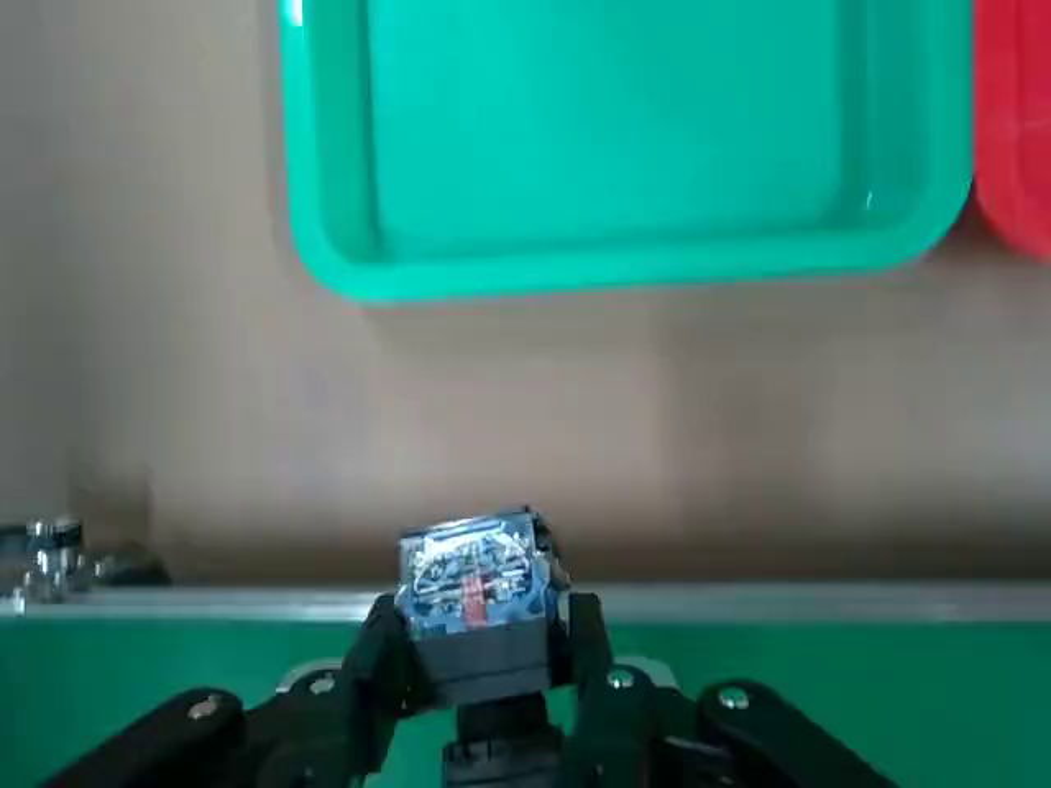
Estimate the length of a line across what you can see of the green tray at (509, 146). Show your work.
Actual size ≈ 26.6 cm
Opposite edges: (288, 151), (969, 151)
Apparent size = 969 − 288 = 681 px
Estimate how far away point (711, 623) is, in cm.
20.8
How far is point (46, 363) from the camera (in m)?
0.322
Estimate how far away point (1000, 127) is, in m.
0.226
